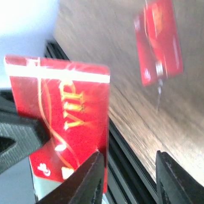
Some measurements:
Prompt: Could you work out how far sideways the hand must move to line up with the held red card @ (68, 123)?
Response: left: 1.4 inches

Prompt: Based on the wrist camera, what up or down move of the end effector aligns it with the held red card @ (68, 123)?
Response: up: 0.8 inches

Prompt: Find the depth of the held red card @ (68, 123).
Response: 3.6 inches

